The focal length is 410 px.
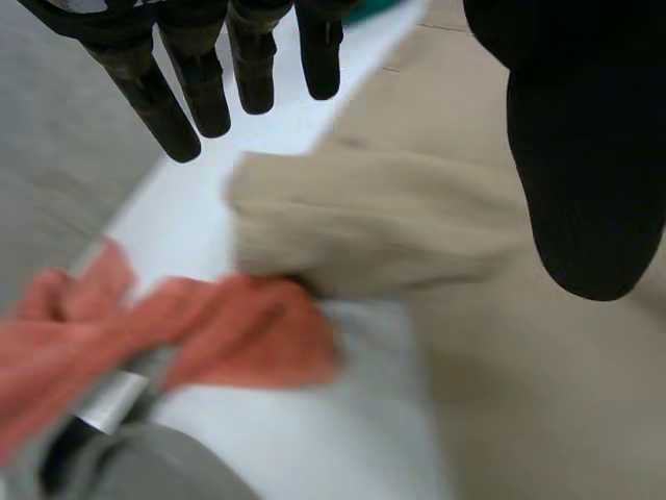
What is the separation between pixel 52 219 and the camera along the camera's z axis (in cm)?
59.8

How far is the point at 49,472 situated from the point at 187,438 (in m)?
0.107

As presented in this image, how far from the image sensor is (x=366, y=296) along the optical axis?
300mm

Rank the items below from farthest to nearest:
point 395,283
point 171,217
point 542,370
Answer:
1. point 171,217
2. point 395,283
3. point 542,370

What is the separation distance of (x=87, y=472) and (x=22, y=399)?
0.330ft

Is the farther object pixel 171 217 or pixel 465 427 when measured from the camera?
pixel 171 217

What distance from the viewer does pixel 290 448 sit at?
0.251 meters

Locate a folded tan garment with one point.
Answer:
(385,230)

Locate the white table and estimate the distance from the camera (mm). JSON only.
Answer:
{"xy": [303, 431], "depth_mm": 255}

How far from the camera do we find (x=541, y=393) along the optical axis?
211 mm

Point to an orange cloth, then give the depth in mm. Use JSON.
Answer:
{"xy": [240, 333], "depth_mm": 305}

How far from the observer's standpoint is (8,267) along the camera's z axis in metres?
0.564

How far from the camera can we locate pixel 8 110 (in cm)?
54.8

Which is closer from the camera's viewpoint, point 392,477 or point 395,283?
point 392,477

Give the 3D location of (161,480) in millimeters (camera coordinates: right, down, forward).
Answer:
(-113, 149, 266)

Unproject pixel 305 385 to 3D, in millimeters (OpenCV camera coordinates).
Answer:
(-19, 89, 274)

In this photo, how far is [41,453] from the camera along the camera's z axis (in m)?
0.285

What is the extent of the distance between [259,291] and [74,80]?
51.8 centimetres

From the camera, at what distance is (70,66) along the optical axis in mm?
594

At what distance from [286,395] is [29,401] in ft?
0.743
